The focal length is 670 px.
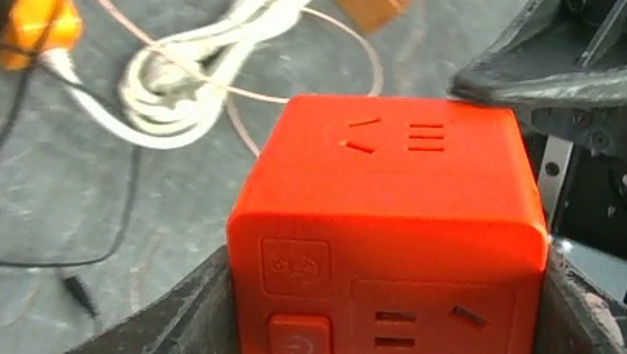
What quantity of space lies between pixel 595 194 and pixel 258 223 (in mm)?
175

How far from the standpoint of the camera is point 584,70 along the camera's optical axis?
0.560 ft

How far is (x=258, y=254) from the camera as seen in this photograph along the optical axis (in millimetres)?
124

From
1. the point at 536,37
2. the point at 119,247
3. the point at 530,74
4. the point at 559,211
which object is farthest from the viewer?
the point at 119,247

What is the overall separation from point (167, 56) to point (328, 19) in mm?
182

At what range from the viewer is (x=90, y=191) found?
42.1 cm

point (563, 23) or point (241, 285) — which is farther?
point (563, 23)

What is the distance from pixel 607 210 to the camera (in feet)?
0.811

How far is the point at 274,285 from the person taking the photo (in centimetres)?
12.6

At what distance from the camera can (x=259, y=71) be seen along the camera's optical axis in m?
0.517

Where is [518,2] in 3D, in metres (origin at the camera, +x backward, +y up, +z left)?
(-0.759, 0.206, -0.241)

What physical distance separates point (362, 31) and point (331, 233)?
0.494 metres

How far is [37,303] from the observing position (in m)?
0.390

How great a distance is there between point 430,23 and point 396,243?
0.569 meters

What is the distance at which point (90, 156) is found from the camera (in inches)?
16.80

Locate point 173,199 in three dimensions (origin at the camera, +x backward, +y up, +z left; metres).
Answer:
(-0.450, -0.014, 0.090)

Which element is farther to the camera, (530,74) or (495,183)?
(530,74)

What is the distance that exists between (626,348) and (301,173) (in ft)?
0.225

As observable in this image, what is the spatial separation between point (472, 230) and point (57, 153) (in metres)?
0.350

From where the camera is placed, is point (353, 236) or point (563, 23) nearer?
point (353, 236)

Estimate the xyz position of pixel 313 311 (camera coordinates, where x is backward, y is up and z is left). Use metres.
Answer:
(-0.127, -0.025, 0.000)

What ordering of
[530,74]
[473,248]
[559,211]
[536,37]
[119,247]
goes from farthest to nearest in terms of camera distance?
1. [119,247]
2. [559,211]
3. [536,37]
4. [530,74]
5. [473,248]

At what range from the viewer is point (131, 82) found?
434 mm
